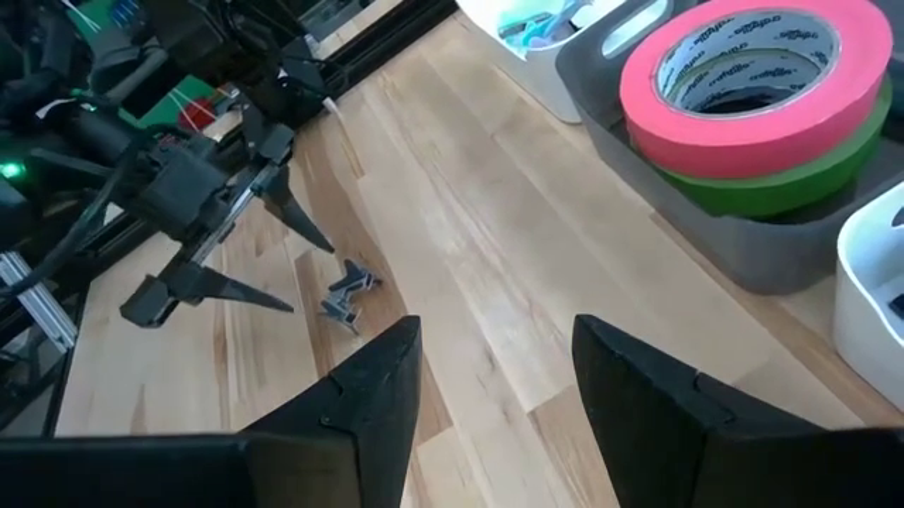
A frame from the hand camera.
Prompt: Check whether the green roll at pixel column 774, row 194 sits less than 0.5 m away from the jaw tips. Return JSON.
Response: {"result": true}

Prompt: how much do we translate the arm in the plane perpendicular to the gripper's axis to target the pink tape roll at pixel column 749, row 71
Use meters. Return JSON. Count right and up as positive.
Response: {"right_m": 0.165, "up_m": 0.064}

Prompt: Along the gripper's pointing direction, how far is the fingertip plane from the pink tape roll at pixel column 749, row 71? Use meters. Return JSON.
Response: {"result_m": 0.202}

